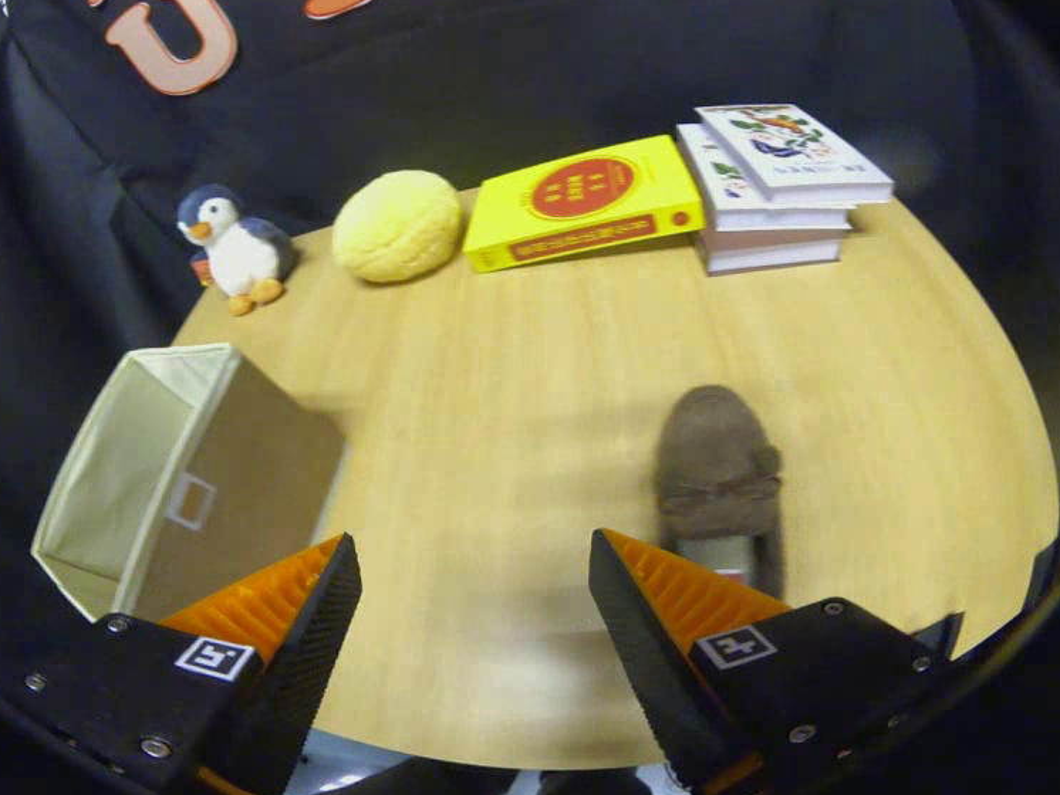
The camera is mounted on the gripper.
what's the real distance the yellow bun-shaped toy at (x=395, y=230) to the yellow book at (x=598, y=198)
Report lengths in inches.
~9.1 in.
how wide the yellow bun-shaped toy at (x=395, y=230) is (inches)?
~6.1 in.
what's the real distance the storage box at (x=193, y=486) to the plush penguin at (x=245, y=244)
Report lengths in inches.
~19.0 in.
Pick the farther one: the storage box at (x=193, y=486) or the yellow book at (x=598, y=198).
The yellow book.
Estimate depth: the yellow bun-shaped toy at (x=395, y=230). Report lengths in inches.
~20.2 in.
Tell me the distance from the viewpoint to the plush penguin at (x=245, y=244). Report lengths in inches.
~24.6 in.
